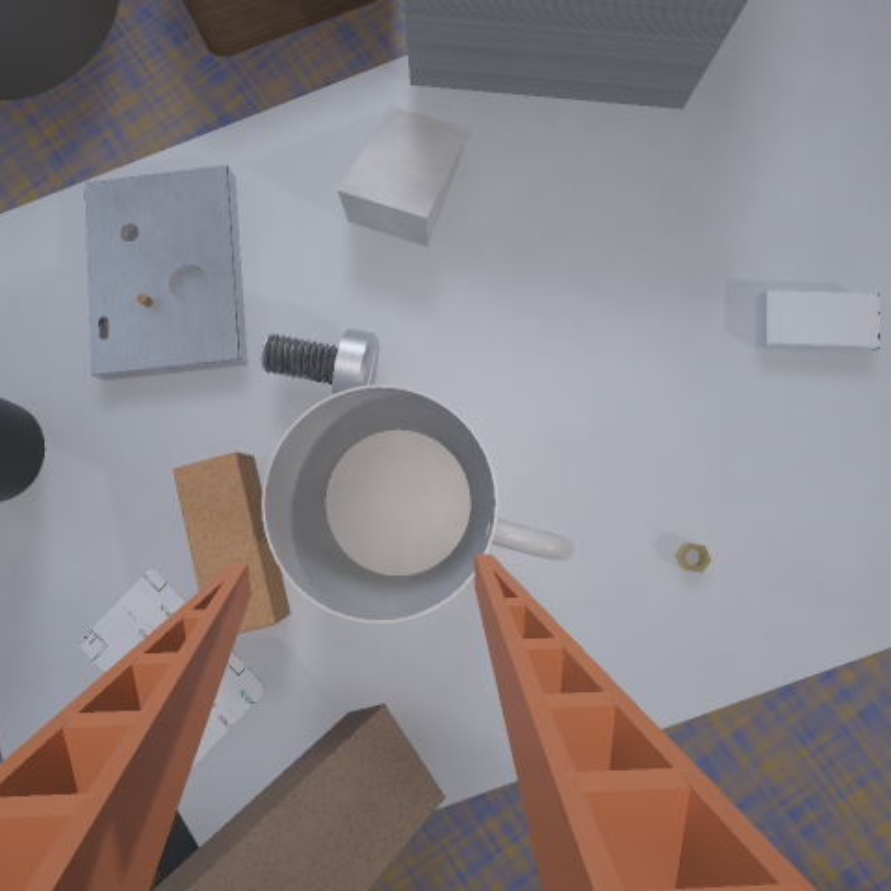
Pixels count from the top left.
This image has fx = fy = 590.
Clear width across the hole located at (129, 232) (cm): 1 cm
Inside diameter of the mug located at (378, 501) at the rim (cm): 8 cm
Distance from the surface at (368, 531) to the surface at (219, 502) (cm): 7 cm
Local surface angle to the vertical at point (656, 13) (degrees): 0°
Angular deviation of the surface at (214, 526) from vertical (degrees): 90°
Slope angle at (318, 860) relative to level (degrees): 40°
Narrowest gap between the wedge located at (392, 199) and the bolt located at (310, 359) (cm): 6 cm
